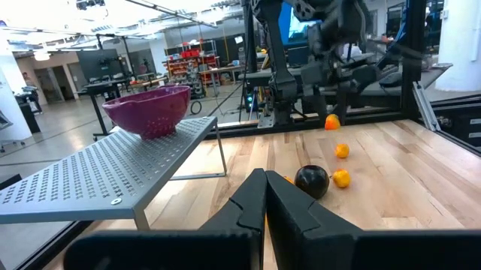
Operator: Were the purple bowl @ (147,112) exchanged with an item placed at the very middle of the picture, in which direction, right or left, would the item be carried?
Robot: left
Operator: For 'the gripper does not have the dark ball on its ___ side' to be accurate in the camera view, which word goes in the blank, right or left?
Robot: left
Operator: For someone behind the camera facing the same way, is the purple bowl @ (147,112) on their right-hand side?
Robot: no
